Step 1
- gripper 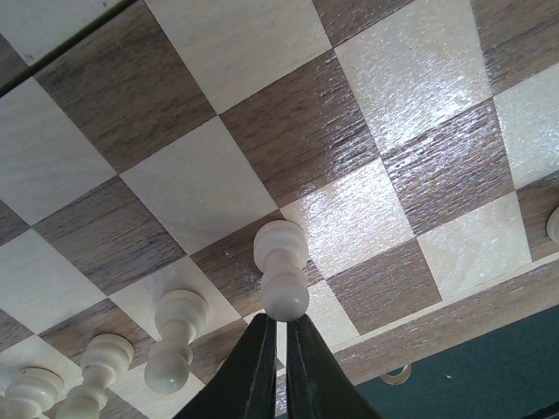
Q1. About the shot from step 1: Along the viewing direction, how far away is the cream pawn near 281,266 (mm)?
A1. Roughly 84 millimeters from the viewpoint.

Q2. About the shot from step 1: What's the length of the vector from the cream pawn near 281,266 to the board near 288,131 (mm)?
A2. Estimated: 33 millimeters.

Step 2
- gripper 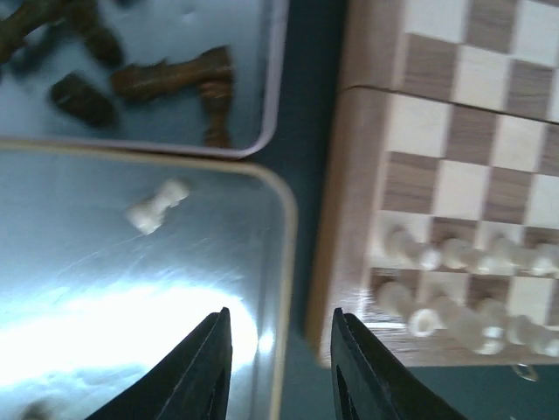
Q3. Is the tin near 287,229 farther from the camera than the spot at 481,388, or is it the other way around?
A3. It's the spot at 481,388.

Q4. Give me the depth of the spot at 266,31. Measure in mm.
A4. Roughly 169 millimeters from the viewpoint.

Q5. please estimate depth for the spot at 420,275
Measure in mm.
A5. Roughly 183 millimeters.

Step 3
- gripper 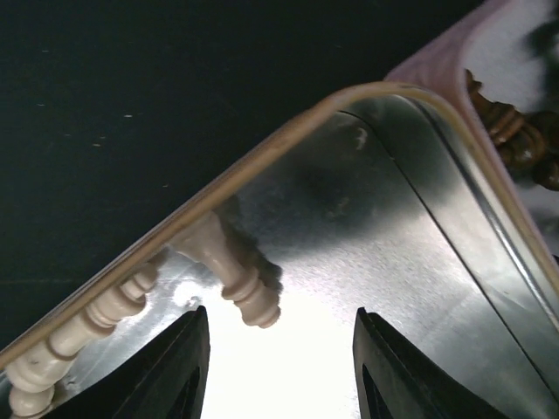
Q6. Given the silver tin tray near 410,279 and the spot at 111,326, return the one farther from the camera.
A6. The silver tin tray near 410,279 is further away.

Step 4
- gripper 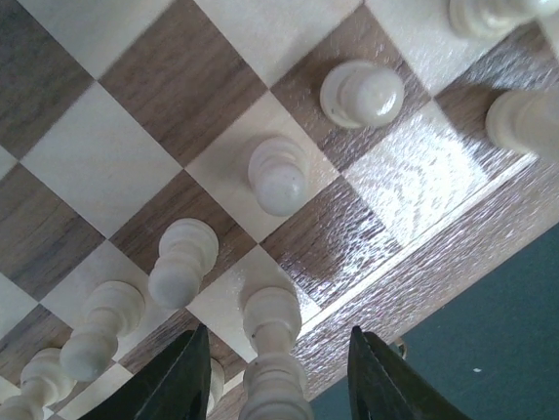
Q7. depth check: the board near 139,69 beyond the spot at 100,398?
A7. No.

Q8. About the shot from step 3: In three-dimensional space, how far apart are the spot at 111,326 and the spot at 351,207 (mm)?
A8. Best guess: 93 millimeters.

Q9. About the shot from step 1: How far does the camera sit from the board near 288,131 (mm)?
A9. That's 85 millimeters.

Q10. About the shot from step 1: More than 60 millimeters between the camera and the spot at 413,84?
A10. Yes.

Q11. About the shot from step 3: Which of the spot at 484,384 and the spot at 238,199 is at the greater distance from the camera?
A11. The spot at 484,384, it's more distant.

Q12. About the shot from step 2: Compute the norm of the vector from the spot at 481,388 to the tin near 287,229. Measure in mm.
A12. Straight line: 201 millimeters.

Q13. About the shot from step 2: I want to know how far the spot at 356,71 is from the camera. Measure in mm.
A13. 164 millimeters from the camera.

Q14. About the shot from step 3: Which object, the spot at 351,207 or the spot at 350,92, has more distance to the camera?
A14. The more distant is the spot at 351,207.

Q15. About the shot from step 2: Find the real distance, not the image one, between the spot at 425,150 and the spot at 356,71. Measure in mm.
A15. Around 52 millimeters, point to point.

